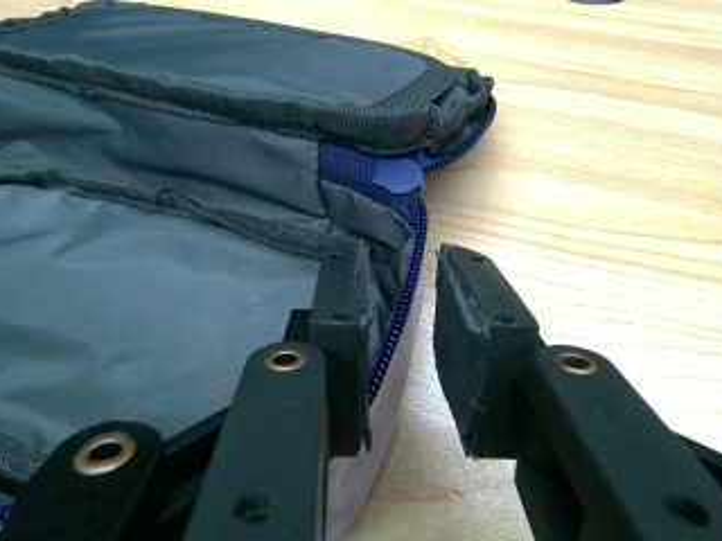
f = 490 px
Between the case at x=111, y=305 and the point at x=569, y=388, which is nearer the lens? point at x=569, y=388
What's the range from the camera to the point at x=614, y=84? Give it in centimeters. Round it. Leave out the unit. 20
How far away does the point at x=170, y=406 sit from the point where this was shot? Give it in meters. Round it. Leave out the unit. 0.12
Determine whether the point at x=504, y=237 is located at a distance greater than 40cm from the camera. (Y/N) N
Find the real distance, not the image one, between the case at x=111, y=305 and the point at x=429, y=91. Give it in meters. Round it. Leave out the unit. 0.12
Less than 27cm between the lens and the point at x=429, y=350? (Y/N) Y
